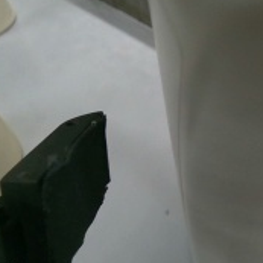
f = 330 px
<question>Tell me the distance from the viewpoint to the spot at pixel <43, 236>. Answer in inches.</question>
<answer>2.8 in</answer>
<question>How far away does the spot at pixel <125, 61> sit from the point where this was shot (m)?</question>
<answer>0.304 m</answer>
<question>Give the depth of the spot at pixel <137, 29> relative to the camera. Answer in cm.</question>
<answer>32.7 cm</answer>
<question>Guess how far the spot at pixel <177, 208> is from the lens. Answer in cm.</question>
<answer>21.4 cm</answer>
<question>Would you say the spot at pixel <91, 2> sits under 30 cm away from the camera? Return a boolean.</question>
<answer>False</answer>
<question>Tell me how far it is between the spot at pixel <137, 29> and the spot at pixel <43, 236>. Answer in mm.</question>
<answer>283 mm</answer>
